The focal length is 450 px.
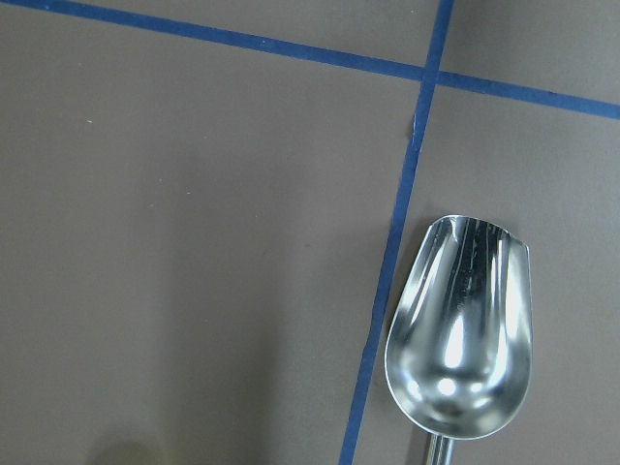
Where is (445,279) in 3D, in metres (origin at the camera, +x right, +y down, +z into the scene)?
(0.095, 0.035, 0.319)

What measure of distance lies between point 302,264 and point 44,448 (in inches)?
10.07

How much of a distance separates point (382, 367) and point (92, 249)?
23.9cm

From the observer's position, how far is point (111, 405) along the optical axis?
352mm

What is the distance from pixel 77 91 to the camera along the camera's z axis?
0.34 meters

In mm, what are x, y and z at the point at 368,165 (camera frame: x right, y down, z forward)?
(42, -49, 330)

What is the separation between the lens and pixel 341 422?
13.57 inches

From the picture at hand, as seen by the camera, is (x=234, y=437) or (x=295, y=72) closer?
(x=295, y=72)

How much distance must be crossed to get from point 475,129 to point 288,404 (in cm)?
24.9

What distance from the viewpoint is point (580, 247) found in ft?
1.08

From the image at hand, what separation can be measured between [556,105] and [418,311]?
179 mm

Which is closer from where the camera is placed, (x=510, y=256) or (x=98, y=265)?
(x=510, y=256)

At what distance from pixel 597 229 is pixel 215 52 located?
308mm

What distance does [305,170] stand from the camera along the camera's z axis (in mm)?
332

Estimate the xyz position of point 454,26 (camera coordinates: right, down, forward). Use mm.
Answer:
(103, -147, 321)

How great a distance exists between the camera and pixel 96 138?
33.7 cm

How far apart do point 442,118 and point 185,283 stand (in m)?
0.23

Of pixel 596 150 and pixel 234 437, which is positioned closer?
pixel 596 150

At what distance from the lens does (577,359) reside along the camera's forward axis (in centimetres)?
33.4

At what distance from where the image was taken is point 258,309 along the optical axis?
1.120ft

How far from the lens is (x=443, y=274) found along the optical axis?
1.048 ft
